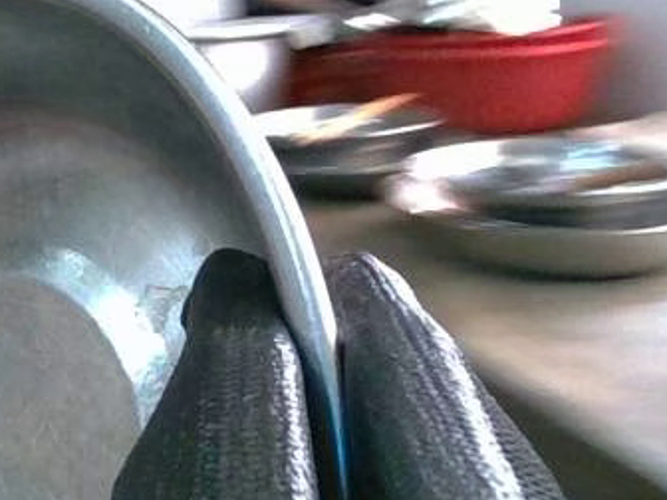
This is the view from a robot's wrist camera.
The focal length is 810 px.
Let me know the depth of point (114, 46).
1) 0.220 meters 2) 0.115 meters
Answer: 2)
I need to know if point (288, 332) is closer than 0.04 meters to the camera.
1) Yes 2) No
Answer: 2)
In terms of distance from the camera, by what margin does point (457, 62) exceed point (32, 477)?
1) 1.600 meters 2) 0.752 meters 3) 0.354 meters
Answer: 2)
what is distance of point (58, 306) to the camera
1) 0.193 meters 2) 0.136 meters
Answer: 2)
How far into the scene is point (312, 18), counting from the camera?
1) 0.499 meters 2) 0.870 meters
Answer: 2)
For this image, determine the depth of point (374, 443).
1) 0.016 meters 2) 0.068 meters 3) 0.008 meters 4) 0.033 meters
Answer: 2)
